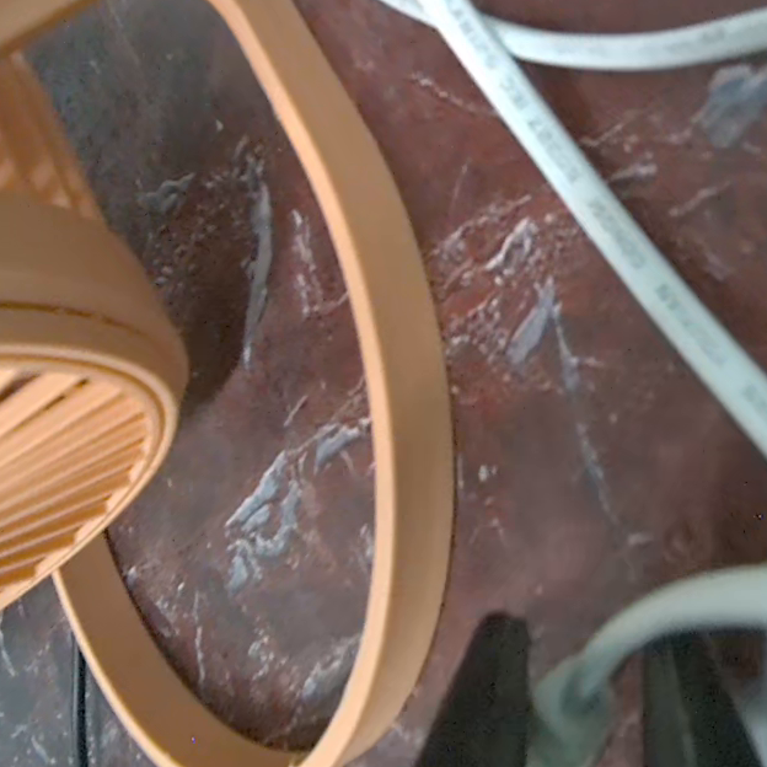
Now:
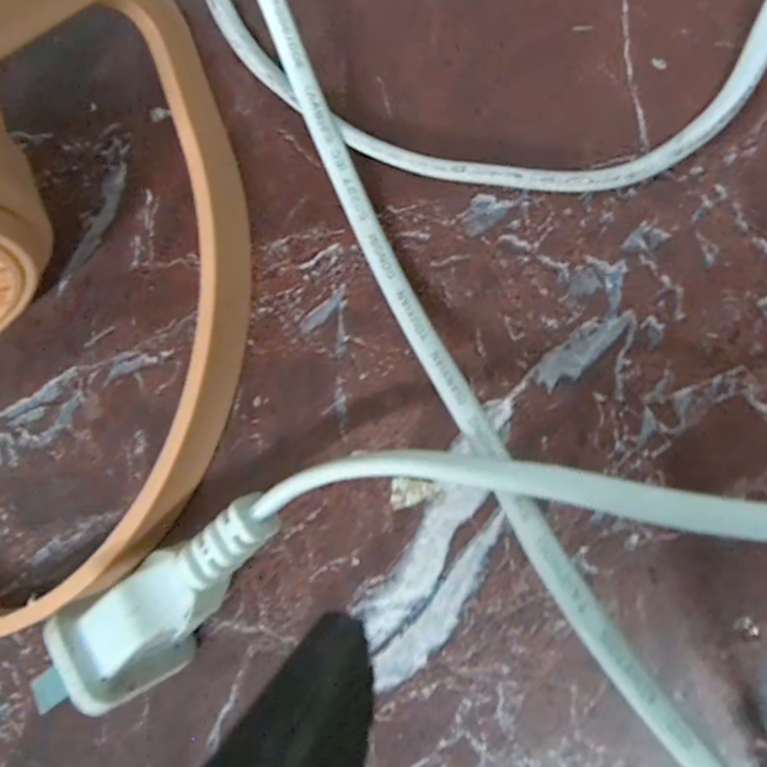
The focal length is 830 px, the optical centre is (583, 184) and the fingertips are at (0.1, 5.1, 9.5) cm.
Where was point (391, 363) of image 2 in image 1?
[650, 390]
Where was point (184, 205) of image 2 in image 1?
[323, 222]
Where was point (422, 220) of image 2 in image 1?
[637, 145]
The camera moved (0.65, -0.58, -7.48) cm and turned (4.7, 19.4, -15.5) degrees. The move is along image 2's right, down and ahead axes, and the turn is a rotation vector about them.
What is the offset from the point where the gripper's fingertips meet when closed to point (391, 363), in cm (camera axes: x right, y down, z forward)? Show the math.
Match in image 1: (650, 390)
Lens distortion: small
Without the rotation = (650, 390) rotated by (-4.7, -19.4, 15.5) degrees = (293, 446)
Parallax in x = 293 − 391 = -98 px
Pixels from centre = 293 − 583 = -290 px
Depth = (focal length × move right − pixels from centre × move ahead) / parallax = (830 × 0.65 − (-290) × (-7.48)) / (-98) = (539.5 − 2169.2) / (-98) = -1629.7 / (-98) = 16.6 cm
Right of the camera ≈ -3.8 cm
Down from the camera ≈ 3.3 cm
Offset = (right, down, depth) − fingertips = (-3.8, 3.3, 16.6) − (0.1, 5.1, 9.5) = (-3.9, -1.8, 7.1) cm
Would closing now pinch that exact spot? no
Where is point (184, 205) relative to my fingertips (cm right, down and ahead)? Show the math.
Match in image 1: (323, 222)
Lens distortion: small
Without the rotation = (323, 222) rotated by (-4.7, -19.4, 15.5) degrees = (-47, 176)
Parallax in x = -47 − 184 = -231 px
Pixels from centre = -47 − 583 = -630 px
Depth = (focal length × move right − pixels from centre × move ahead) / parallax = (830 × 0.65 − (-630) × (-7.48)) / (-231) = (539.5 − 4712.4) / (-231) = -4172.9 / (-231) = 18.1 cm
Right of the camera = (x − centre x) × depth / focal length = (184 − 583) × 18.1 / 830 = -8.7 cm
Down from the camera = (y − centre y) × depth / focal length = (205 − 184) × 18.1 / 830 = 0.5 cm
Offset = (right, down, depth) − fingertips = (-8.7, 0.5, 18.1) − (0.1, 5.1, 9.5) = (-8.8, -4.6, 8.6) cm
Would closing now pinch that exact spot? no
